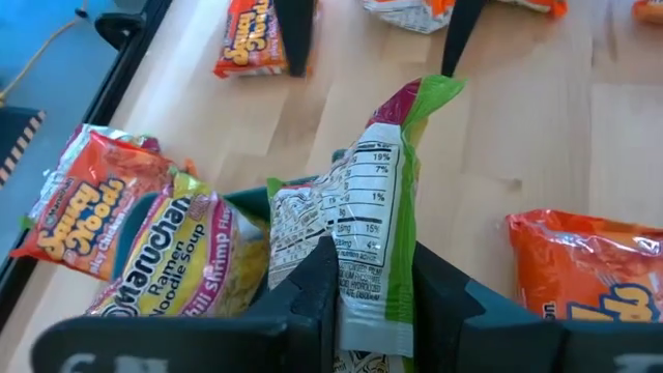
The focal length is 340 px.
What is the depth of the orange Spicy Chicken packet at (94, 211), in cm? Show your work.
Real size ≈ 12.9 cm
Opposite edges: (61, 263), (137, 147)
Size in pixels = √((137 - 61)² + (263 - 147)²) = 139 px
Distance from the camera = focal length · real size / size in pixels = 340 · 12.9 / 139 = 31.6 cm
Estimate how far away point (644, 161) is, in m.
0.256
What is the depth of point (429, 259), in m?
0.086
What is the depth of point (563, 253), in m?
0.220
